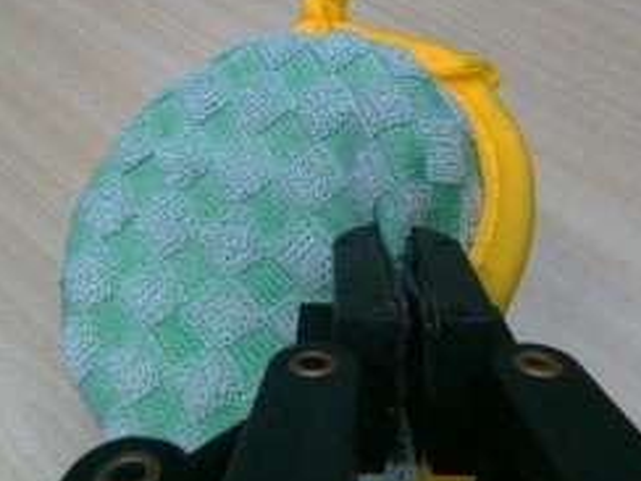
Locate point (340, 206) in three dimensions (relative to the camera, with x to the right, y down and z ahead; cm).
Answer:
(0.4, -0.6, 10.1)

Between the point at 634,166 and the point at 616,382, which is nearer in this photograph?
the point at 616,382

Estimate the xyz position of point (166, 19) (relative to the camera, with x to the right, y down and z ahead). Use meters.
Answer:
(-0.076, -0.109, 0.284)

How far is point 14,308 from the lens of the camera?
225mm

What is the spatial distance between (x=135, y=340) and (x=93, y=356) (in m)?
0.011

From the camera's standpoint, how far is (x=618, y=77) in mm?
250

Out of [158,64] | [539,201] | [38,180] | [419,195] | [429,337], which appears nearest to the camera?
[429,337]

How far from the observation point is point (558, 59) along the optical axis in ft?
0.843

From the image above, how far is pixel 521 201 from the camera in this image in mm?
117

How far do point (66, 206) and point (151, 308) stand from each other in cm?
15.6

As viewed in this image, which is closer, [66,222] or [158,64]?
[66,222]

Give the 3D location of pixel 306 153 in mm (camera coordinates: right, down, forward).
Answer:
(-3, -16, 106)

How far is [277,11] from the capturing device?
0.281 metres

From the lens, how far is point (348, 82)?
0.109 m

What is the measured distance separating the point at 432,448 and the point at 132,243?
71 millimetres

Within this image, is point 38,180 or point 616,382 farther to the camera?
point 38,180

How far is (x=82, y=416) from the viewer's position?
0.674ft

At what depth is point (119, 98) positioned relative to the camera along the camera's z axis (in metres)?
0.265

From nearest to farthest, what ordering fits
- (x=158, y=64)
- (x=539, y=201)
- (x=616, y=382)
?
1. (x=616, y=382)
2. (x=539, y=201)
3. (x=158, y=64)

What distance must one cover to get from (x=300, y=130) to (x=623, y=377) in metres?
0.158

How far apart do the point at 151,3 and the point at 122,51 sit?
0.104 ft

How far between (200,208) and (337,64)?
0.039 meters

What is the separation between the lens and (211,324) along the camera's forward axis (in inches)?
4.03
